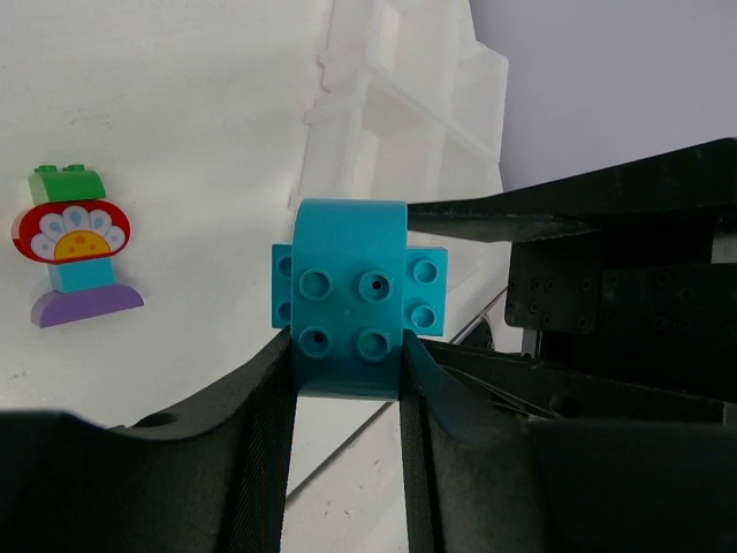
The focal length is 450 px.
What's the z-distance of the surface at (621, 441) from the camera? Reply in plain English.
Roughly 3.3 cm.
Let me know the depth of the surface at (583, 372). Reply in plain English.
Maybe 15.7 cm.
Distance from the surface at (71, 181) to the surface at (60, 111)? Reply in plain English.
My estimate is 6.7 cm.
How much deeper does the surface at (579, 19) sit in the image than the surface at (71, 181)? Reply in plain English.
About 31.3 cm.
Distance between the surface at (579, 19) and the surface at (447, 85) please
Reply in plain English.
Close to 26.1 cm.
What's the depth of the surface at (24, 417) in this frame? Reply in plain English.
The camera is 3.5 cm from the surface at (24, 417).
